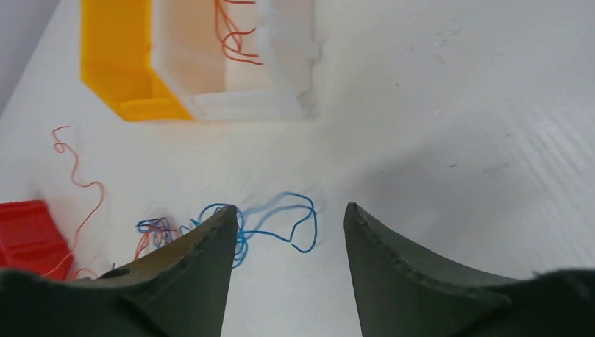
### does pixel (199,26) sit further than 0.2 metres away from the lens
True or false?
True.

